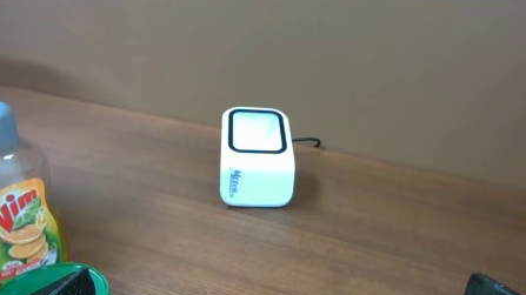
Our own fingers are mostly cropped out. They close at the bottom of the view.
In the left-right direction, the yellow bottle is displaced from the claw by 194 millimetres left.
